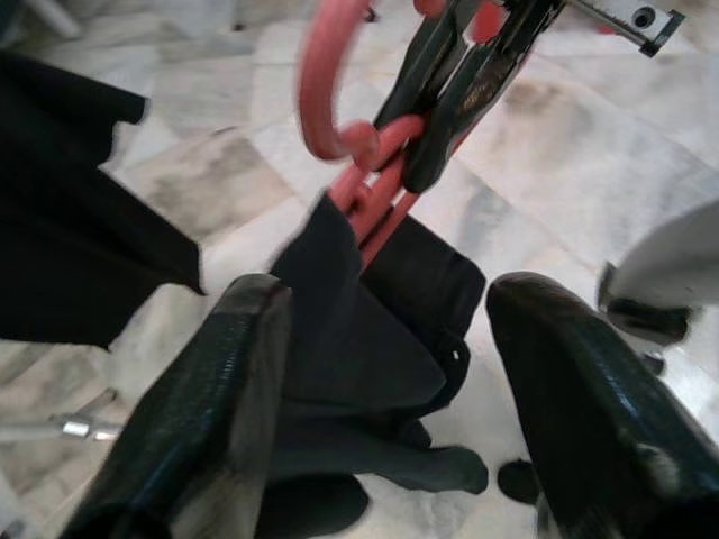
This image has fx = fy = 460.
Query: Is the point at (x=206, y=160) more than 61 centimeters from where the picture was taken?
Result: Yes
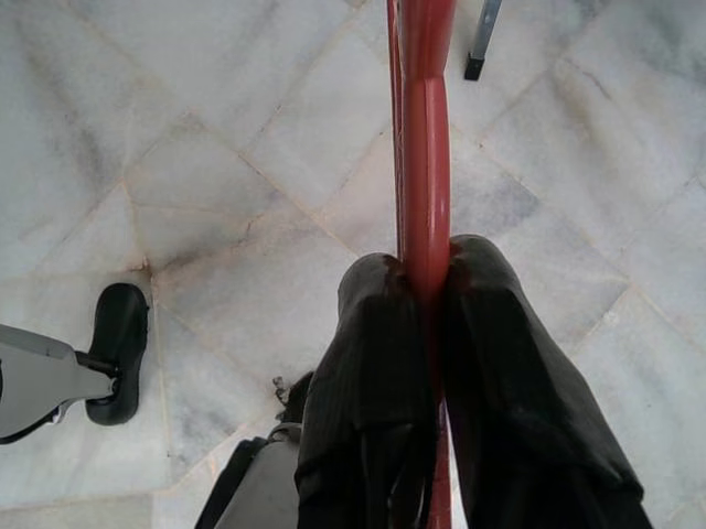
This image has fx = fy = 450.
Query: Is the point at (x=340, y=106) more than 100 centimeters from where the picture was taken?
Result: No
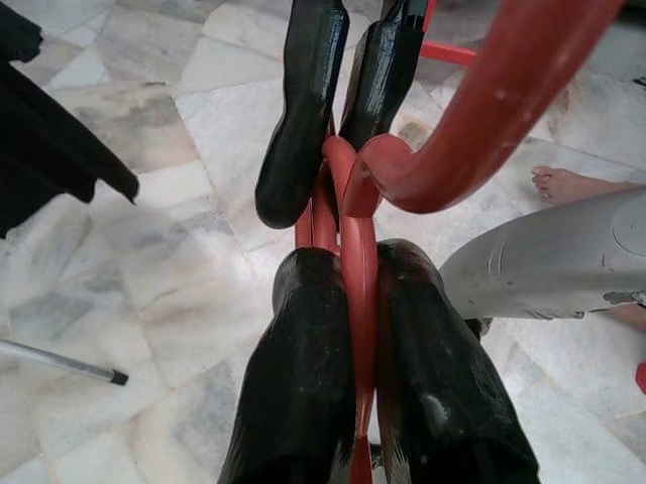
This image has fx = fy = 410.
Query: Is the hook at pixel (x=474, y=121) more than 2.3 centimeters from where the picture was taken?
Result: Yes
